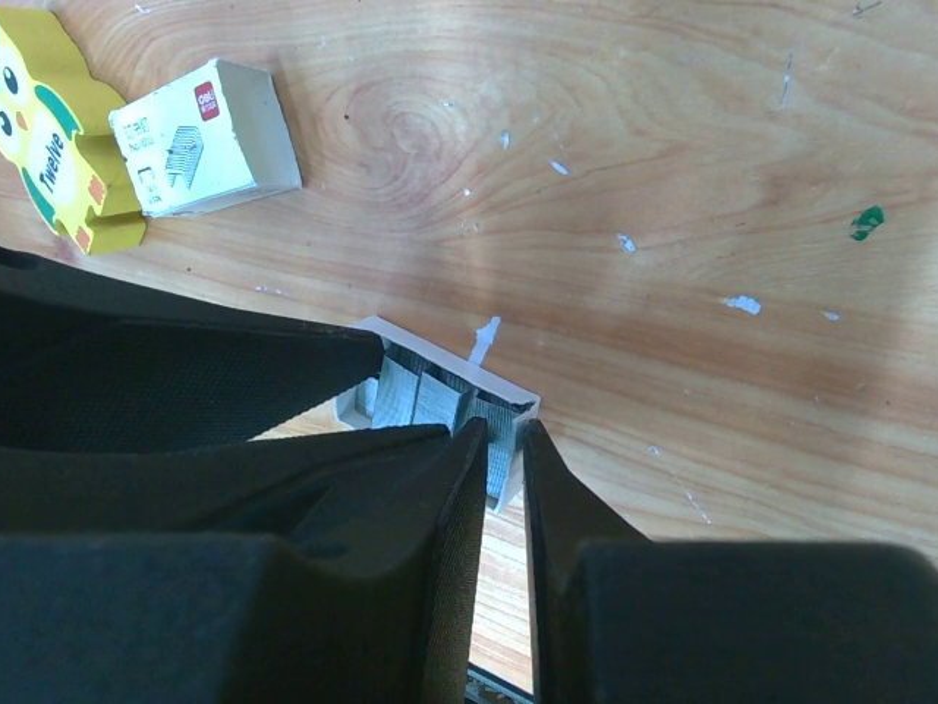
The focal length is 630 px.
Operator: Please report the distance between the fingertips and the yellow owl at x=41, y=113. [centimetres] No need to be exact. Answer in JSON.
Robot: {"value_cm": 18}
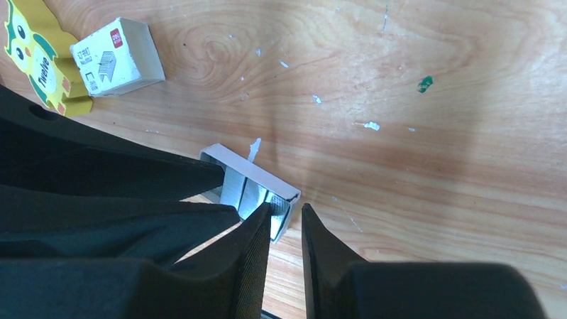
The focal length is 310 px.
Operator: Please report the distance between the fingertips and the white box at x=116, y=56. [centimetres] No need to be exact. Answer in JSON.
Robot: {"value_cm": 12}
